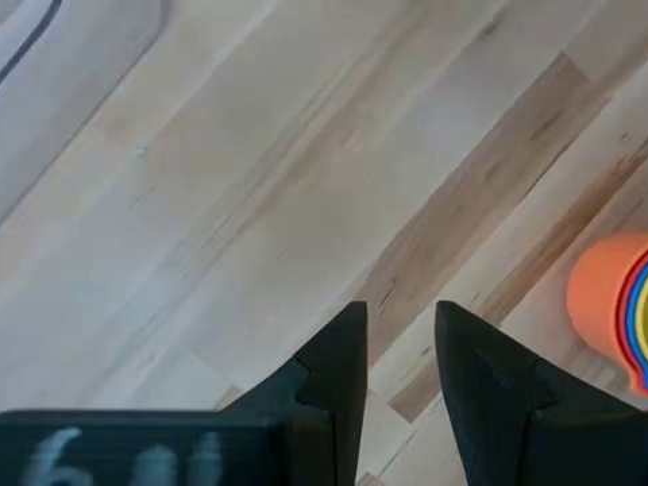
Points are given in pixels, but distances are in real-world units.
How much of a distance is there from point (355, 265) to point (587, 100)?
176 millimetres

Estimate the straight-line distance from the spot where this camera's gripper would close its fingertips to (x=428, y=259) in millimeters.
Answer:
158

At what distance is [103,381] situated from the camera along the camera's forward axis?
0.26 meters

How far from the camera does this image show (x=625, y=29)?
251mm

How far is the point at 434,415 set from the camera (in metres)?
0.27

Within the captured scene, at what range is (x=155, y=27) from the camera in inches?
9.45

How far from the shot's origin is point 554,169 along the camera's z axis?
0.26m

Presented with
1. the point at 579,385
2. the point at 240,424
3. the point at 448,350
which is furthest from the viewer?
the point at 448,350

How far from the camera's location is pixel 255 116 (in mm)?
247

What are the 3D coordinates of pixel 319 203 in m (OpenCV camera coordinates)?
(-0.002, -0.023, 0.253)

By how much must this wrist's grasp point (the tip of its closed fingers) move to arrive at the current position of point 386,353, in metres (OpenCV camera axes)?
(0.018, 0.047, 0.156)

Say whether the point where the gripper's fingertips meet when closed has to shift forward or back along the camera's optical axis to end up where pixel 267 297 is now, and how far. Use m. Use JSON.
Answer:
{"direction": "forward", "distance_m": 0.149}

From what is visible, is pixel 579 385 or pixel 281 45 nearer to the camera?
pixel 579 385

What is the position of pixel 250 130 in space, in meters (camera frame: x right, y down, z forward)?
(-0.040, -0.062, 0.248)

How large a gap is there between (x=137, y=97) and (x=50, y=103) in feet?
0.14

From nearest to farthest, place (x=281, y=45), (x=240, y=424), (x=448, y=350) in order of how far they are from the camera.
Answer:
1. (x=240, y=424)
2. (x=448, y=350)
3. (x=281, y=45)

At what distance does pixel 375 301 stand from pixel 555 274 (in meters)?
0.12

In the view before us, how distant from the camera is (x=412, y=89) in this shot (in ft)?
0.82

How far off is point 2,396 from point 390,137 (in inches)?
10.22

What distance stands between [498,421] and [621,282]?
0.628 feet

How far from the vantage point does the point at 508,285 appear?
0.26 meters

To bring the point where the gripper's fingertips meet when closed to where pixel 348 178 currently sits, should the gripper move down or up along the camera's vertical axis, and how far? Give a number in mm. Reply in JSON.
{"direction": "up", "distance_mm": 57}

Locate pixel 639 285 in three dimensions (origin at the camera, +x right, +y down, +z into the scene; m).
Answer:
(0.158, 0.021, 0.204)

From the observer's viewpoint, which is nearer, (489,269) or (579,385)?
(579,385)

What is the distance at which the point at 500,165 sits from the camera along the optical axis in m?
0.26

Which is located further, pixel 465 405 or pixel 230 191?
pixel 230 191
